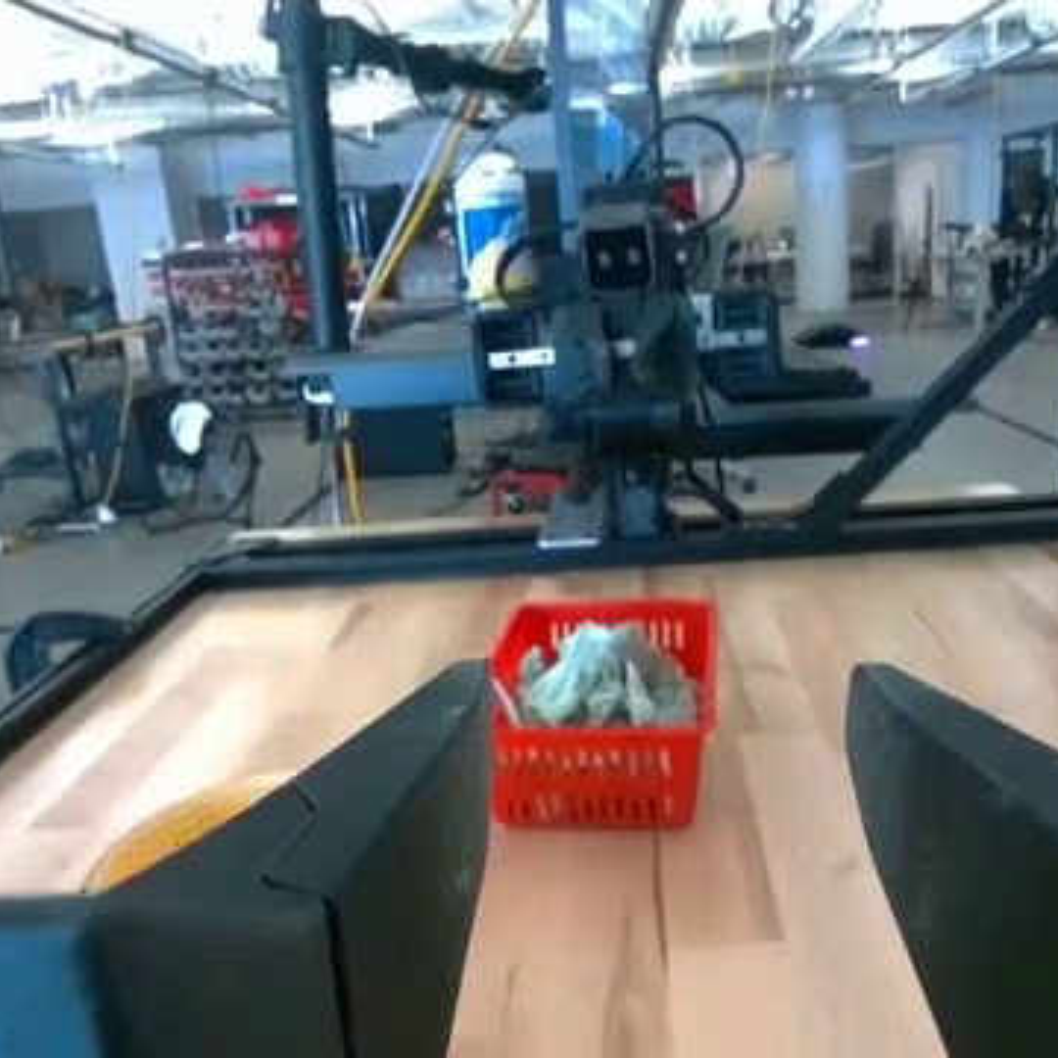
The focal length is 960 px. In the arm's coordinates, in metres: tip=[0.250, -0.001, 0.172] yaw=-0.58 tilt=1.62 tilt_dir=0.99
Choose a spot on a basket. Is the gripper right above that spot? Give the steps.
Basket: pixel (601, 771)
Spot straight below the gripper: below the image
Gap right in the image ≈ -0.015 m
Gap up in the image ≈ 0.211 m
Image right, in the arm's axes = (cos(yaw), sin(yaw)) = (cos(-0.58), sin(-0.58)) = (0.836, -0.548)
Image up, in the arm's axes = (-sin(yaw), cos(yaw)) = (0.548, 0.836)
Move = gap right · image right + gap up · image up = -0.015 · (0.836, -0.548) + 0.211 · (0.548, 0.836) = (0.103, 0.185) m
Target = tip + move = (0.250, -0.001) + (0.103, 0.185) = (0.353, 0.184) m
Distance to move = √(0.103² + 0.185²) = 0.212 m
Lined up (within 0.02 m)? 0.212 ≥ 0.02, so no
